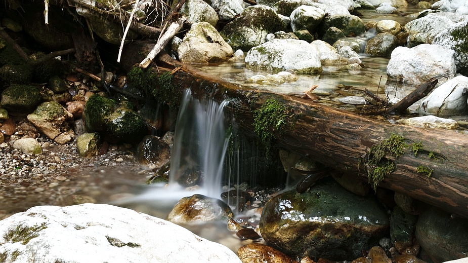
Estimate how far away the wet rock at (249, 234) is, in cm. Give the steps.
Opposite edges: (236, 234), (259, 234)
Physical size: about 30.7 cm
Apparent size = 259 - 236 = 23 px
Focal length: about 330 px
Depth = focal length * physical size / apparent size = 330 * 30.7 / 23 = 440.5 cm
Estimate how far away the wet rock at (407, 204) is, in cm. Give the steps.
Opposite edges: (394, 199), (420, 209)
Physical size: about 31.4 cm
Apparent size = sqrt((420 - 394)^2 + (209 - 199)^2) = 28 px
Depth = focal length * physical size / apparent size = 330 * 31.4 / 28 = 370.1 cm
